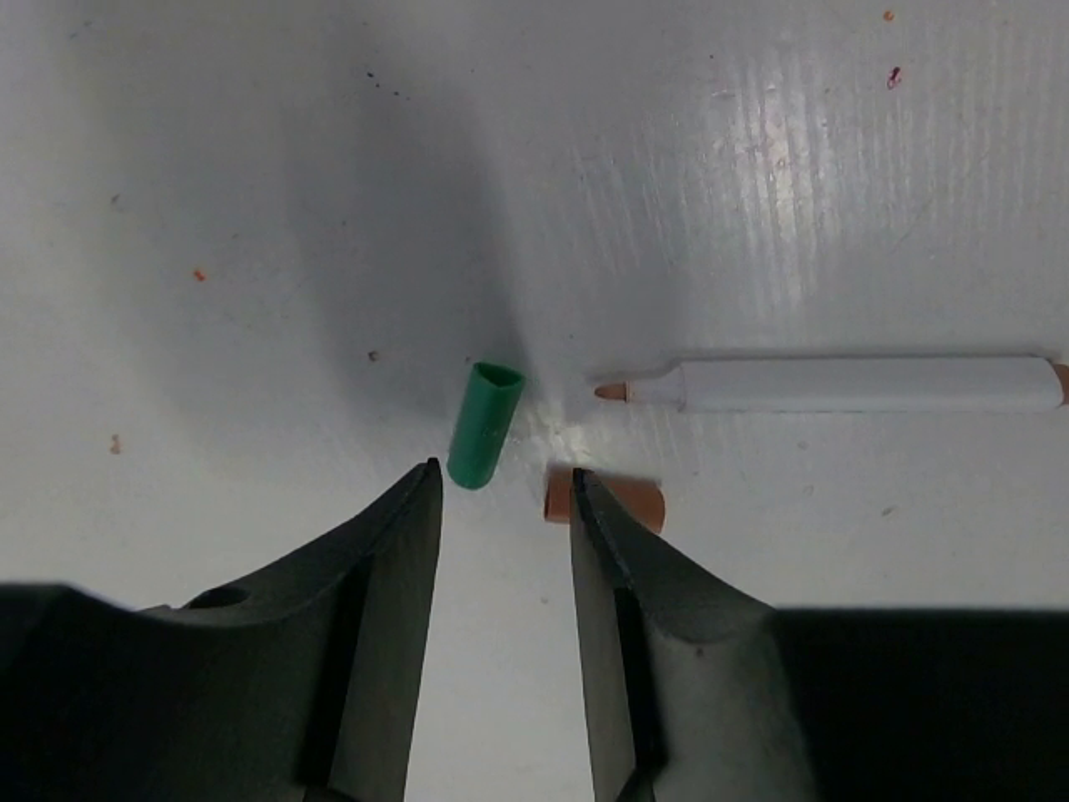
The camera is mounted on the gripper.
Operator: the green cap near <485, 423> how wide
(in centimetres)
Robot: Best guess: 1.3 cm.
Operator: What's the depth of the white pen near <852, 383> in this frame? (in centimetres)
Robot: Close to 15.9 cm.
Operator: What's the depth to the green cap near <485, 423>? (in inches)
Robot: Roughly 6.3 in from the viewpoint.
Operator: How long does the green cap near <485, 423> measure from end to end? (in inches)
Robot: Maybe 1.3 in.
